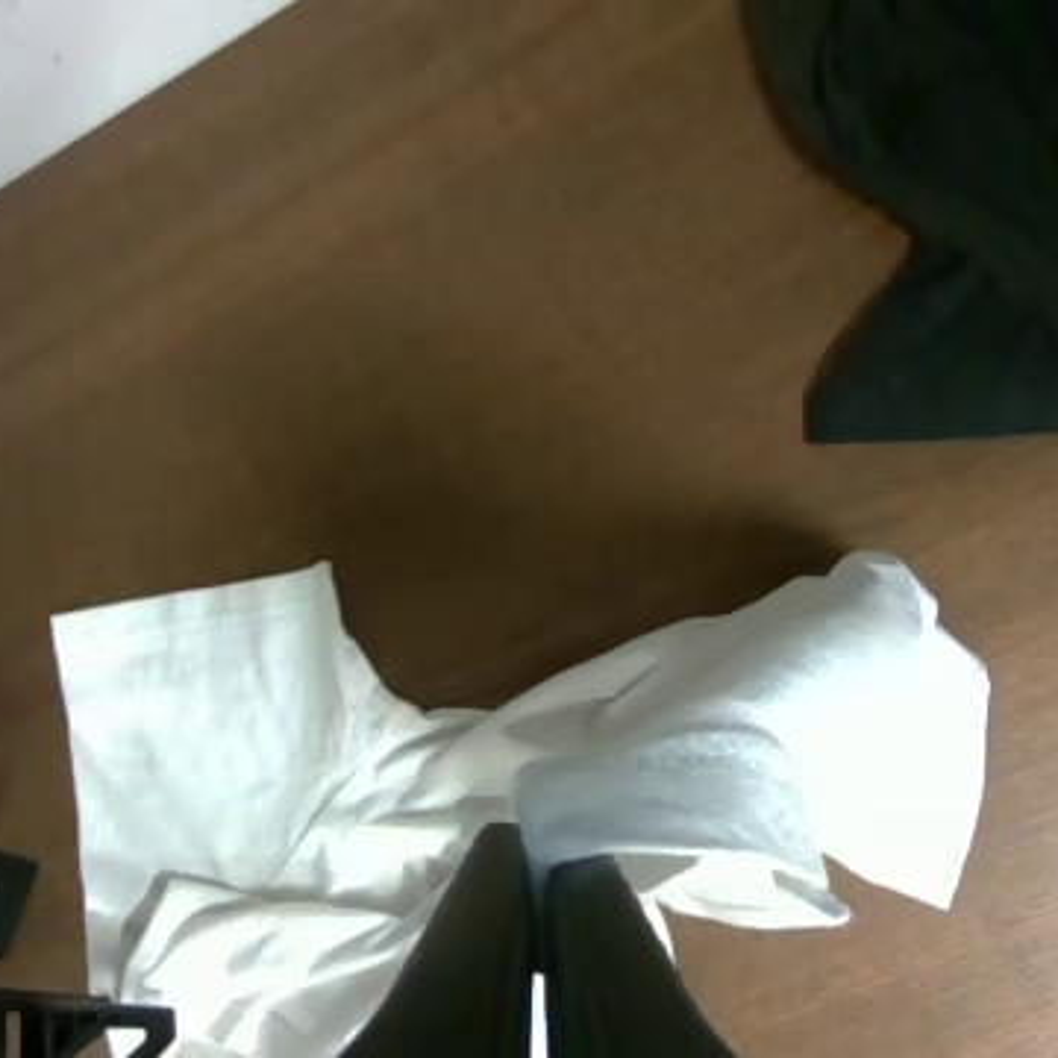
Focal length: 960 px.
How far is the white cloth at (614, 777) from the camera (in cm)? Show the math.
Actual size ≈ 45.4 cm
Edges: (81, 836), (981, 738)
Size in pixels = √((981 - 81)² + (836 - 738)²) = 905 px
Depth = focal length × actual size / size in pixels = 960 × 45.4 / 905 = 48.2 cm
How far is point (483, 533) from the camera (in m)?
0.493
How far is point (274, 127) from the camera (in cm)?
55.2
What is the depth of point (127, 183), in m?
0.567
